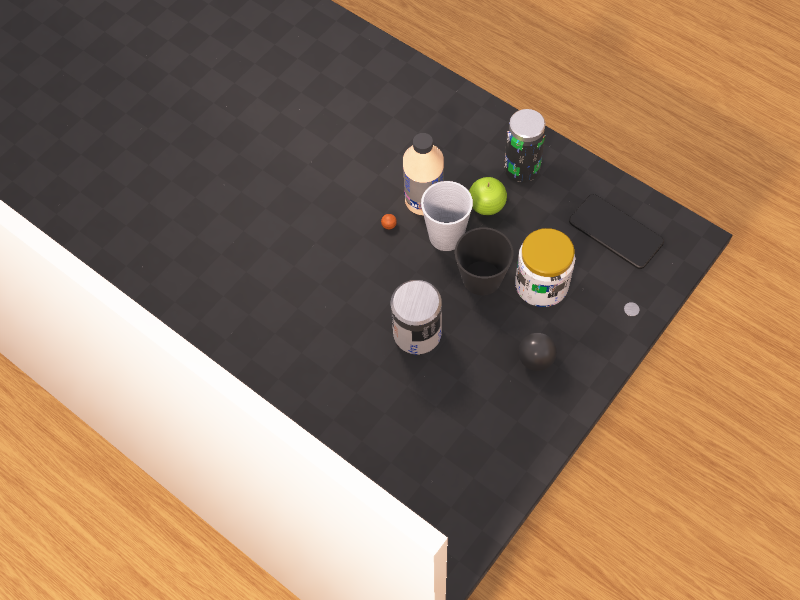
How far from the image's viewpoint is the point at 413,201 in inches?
65.70

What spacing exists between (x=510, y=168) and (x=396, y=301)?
0.342 metres

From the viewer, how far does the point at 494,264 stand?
1.643 meters

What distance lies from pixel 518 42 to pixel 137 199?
1.418 m

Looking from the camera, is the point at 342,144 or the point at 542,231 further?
the point at 342,144

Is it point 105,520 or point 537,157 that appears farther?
point 105,520

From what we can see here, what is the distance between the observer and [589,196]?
1.693 m

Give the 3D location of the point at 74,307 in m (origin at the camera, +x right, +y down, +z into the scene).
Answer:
(-0.365, 0.008, 1.167)

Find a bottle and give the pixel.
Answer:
(421,170)

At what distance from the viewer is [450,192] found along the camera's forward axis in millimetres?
1622

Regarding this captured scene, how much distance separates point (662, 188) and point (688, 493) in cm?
77.7

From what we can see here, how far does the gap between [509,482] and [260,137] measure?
0.729 m

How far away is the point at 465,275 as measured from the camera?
1569 mm

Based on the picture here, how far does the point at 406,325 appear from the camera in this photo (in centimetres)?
149.5

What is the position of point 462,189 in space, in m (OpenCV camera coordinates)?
(0.096, -0.170, 1.602)

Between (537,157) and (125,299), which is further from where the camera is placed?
(537,157)

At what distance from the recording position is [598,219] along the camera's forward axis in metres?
1.673

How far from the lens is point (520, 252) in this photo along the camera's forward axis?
155.4 centimetres
